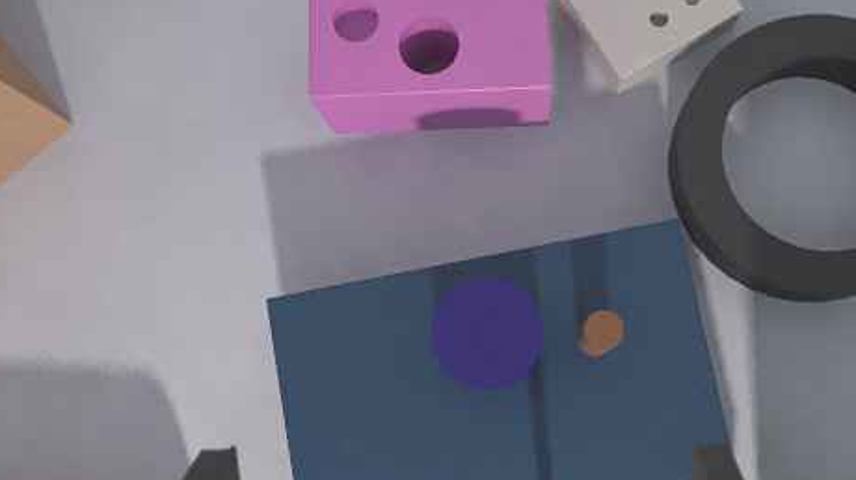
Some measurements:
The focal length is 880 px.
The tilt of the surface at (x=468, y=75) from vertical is 90 deg.
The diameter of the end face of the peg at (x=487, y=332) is 3.6cm.
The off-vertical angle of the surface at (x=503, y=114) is 0 deg.
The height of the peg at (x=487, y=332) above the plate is 2.6cm.
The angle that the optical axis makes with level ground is 78 deg.
